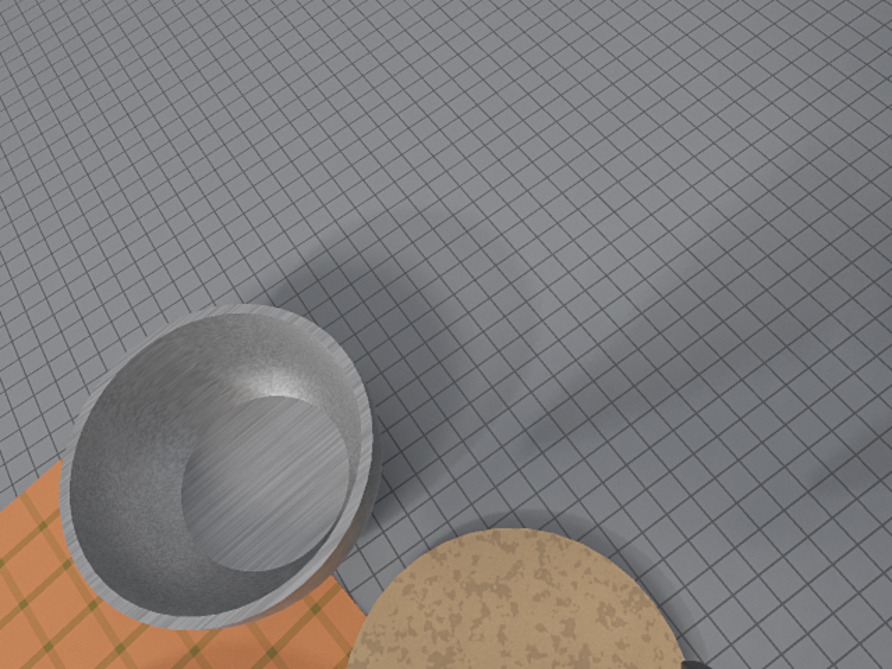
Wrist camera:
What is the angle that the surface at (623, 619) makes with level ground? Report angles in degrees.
0°.
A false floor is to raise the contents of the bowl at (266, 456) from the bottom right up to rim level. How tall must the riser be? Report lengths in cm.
3 centimetres.
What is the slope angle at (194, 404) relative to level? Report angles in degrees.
52°.
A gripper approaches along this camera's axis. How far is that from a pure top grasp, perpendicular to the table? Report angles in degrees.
26°.
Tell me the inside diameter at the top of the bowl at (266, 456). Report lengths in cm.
8 centimetres.
